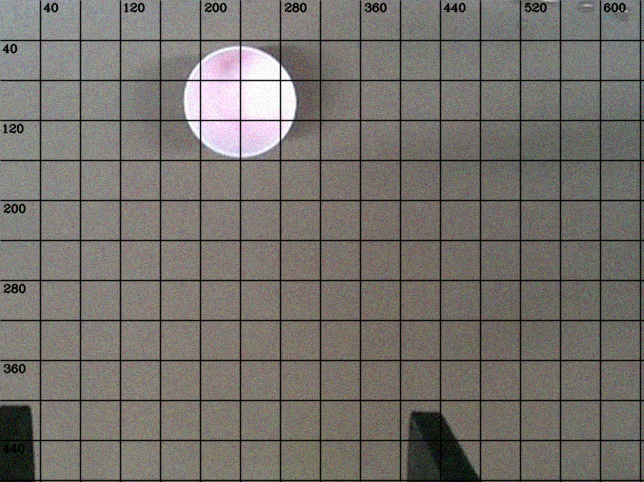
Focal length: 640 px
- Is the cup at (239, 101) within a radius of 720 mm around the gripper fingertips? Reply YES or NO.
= YES
